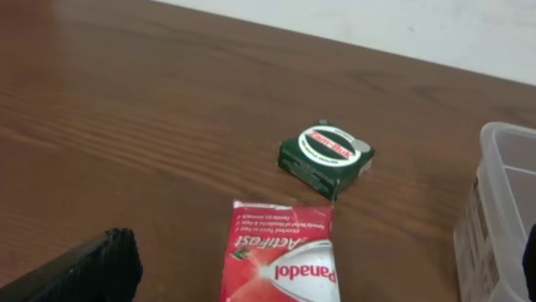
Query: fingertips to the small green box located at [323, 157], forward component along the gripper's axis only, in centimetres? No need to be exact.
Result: 22
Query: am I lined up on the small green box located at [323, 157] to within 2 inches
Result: nope
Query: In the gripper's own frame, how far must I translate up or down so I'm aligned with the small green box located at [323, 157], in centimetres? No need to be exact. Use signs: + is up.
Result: -12
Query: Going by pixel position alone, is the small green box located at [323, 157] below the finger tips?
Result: nope
